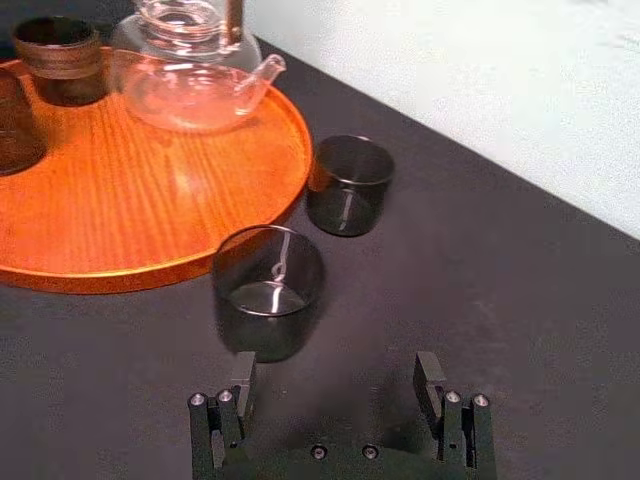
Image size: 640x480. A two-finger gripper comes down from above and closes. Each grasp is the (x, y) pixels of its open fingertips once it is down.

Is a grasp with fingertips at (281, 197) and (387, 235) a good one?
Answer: No

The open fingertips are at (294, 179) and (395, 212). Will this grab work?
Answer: Yes

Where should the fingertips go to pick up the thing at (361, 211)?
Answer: [[298, 172], [397, 199]]

